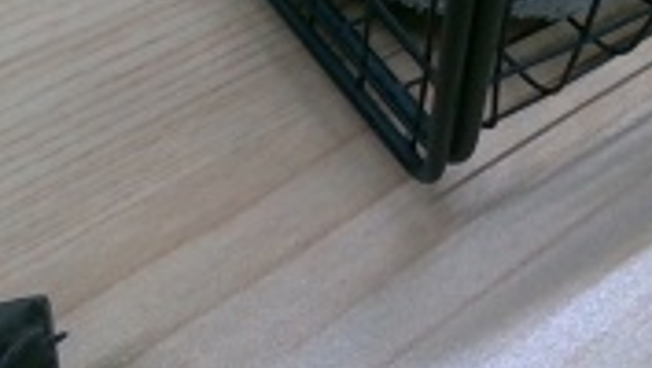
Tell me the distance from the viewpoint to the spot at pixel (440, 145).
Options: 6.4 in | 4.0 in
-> 4.0 in
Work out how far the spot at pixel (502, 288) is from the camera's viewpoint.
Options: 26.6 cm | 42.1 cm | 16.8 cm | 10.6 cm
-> 10.6 cm
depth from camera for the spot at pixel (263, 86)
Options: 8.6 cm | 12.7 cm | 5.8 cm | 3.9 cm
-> 12.7 cm
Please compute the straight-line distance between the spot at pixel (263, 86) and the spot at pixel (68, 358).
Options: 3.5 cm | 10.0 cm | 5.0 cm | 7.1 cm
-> 5.0 cm
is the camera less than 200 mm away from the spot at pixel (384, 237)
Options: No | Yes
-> Yes
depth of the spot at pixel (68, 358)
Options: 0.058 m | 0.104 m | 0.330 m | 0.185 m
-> 0.104 m
